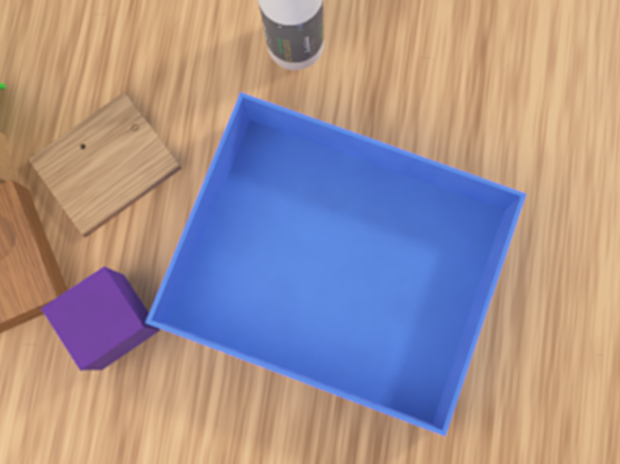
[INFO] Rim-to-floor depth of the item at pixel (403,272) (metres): 0.054
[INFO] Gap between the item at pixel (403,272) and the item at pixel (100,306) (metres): 0.003
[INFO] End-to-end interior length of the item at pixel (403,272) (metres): 0.220
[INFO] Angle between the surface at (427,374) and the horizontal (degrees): 0
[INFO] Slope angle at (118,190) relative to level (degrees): 0
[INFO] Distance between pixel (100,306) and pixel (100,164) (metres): 0.127
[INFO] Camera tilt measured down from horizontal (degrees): 80
